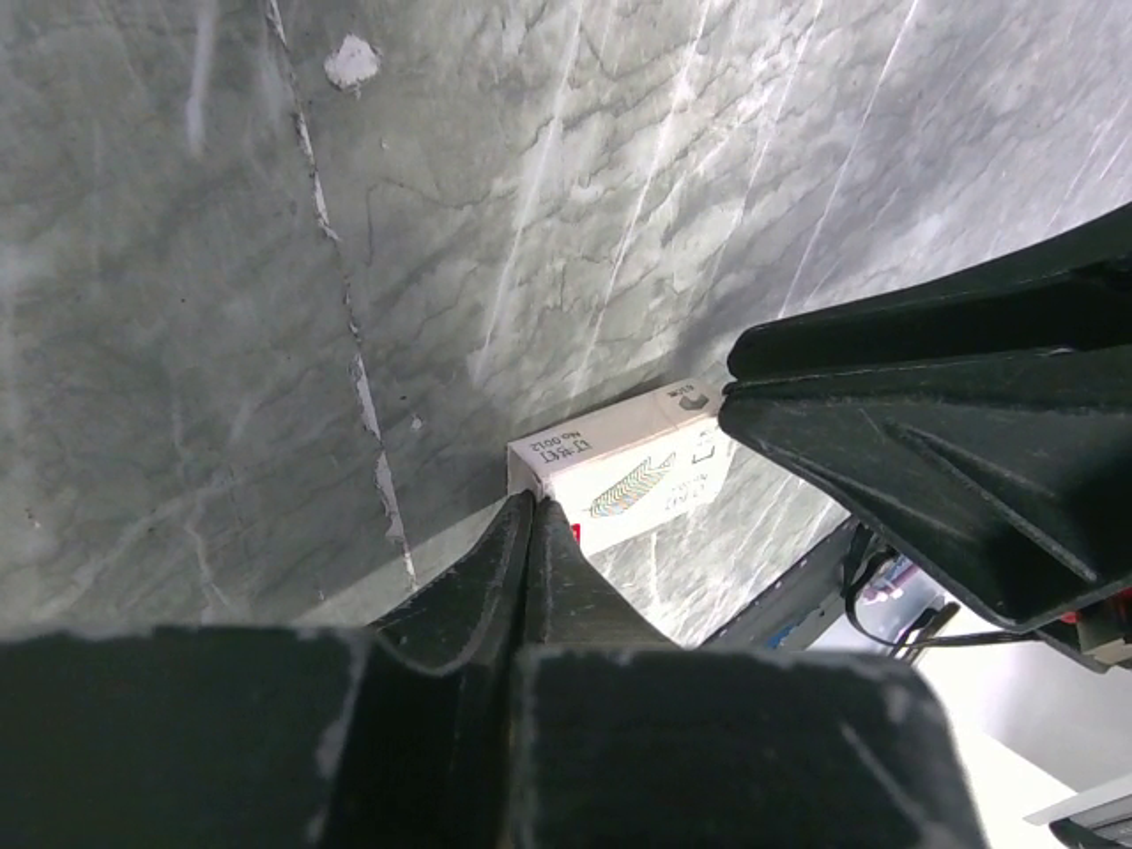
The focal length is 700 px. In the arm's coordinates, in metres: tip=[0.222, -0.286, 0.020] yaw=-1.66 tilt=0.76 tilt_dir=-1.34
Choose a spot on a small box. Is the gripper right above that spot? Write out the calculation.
Small box: at (627, 467)
Spot straight below the gripper: (508, 487)
Offset right in the picture ≈ 0.021 m
Offset up in the picture ≈ 0.004 m
Picture right, in the arm's axes = (cos(yaw), sin(yaw)) = (cos(-1.66), sin(-1.66)) = (-0.089, -0.996)
Picture up, in the arm's axes = (-sin(yaw), cos(yaw)) = (0.996, -0.089)
Move = offset right * picture right + offset up * picture up = 0.021 * (-0.089, -0.996) + 0.004 * (0.996, -0.089) = (0.002, -0.021) m
Goal = tip + move = (0.222, -0.286) + (0.002, -0.021) = (0.224, -0.307) m
Distance to move = sqrt(0.002^2 + (-0.021)^2) = 0.021 m
Lined up (within 0.02 m)? 0.021 >= 0.02, so no
